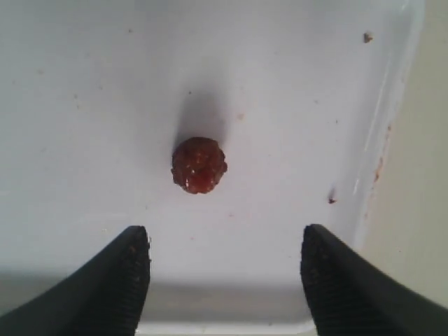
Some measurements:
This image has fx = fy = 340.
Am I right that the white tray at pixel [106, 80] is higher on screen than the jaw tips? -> yes
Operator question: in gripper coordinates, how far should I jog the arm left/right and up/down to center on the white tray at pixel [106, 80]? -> left: 4.7 centimetres / up: 5.3 centimetres
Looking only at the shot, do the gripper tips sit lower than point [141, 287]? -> no
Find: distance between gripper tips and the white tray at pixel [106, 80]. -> 8.1 centimetres
